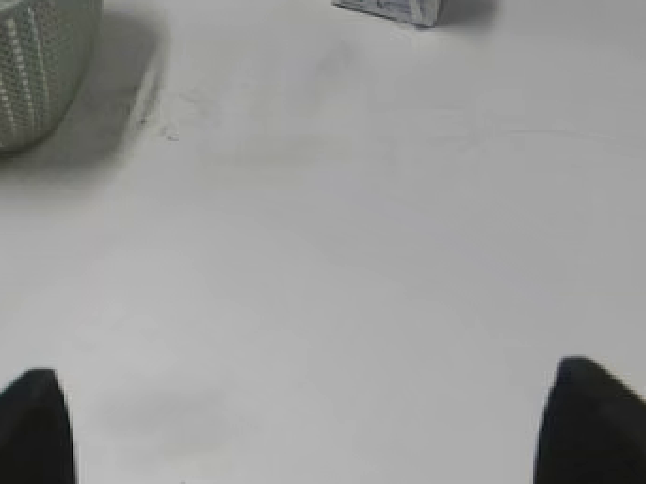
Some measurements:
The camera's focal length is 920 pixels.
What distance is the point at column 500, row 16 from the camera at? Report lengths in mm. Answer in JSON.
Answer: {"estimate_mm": 523}
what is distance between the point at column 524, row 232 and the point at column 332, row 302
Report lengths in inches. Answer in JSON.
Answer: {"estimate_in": 4}
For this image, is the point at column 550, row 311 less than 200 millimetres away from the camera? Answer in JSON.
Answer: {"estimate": false}
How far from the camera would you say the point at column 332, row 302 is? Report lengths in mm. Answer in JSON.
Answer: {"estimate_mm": 398}
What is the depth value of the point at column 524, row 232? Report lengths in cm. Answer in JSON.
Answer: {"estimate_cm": 42}
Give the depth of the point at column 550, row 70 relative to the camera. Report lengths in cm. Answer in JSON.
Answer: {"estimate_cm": 49}
